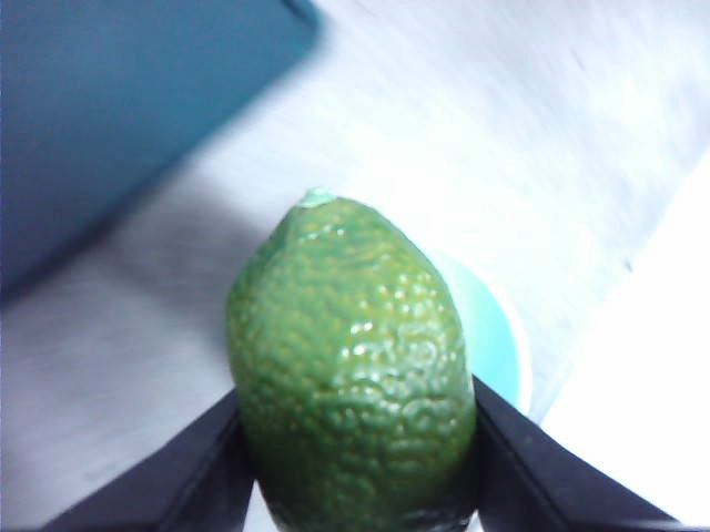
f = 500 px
The camera is separated from the avocado at <353, 378> by 3.1 in.
The avocado at <353, 378> lies at a distance from pixel <229, 232> of about 8.1 in.
Pixel <229, 232> sits deeper in the scene than pixel <234, 494>, by 6.8 in.
Relative to the camera, pixel <369, 379> sits at a depth of 3.1 in.
The camera is separated from pixel <355, 251> by 3.5 in.
